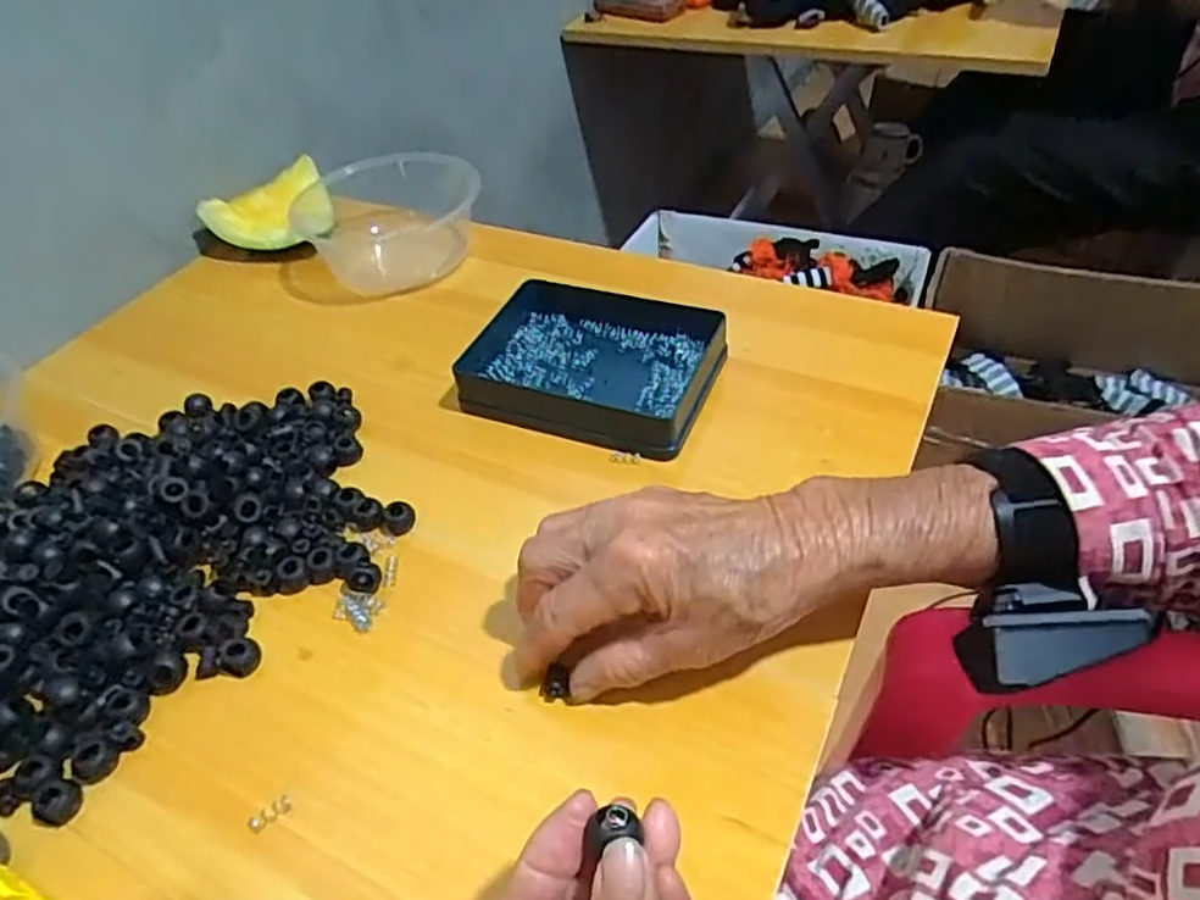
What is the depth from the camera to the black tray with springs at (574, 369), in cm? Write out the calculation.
Opposite edges: (477, 336), (709, 394)
Physical size parallel to the image plane ≈ 15.0 cm
Size in pixels = √((709 - 477)² + (394 - 336)²) = 239 px
Focal length ≈ 760 px
Distance = focal length · physical size / size in pixels = 760 · 15.0 / 239 = 47.7 cm
